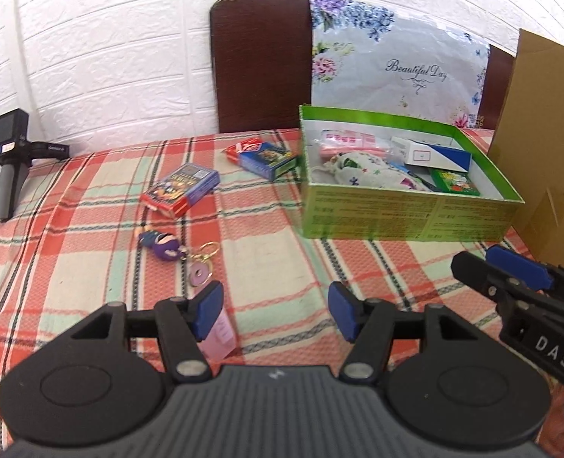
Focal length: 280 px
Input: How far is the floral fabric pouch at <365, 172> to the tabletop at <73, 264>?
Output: ~34.2cm
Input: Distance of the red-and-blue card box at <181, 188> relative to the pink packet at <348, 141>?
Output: ~22.1cm
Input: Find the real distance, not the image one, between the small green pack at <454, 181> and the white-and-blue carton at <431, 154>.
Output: ~5.2cm
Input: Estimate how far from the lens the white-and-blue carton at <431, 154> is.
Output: ~36.1cm
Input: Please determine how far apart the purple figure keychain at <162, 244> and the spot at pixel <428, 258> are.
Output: ~27.6cm
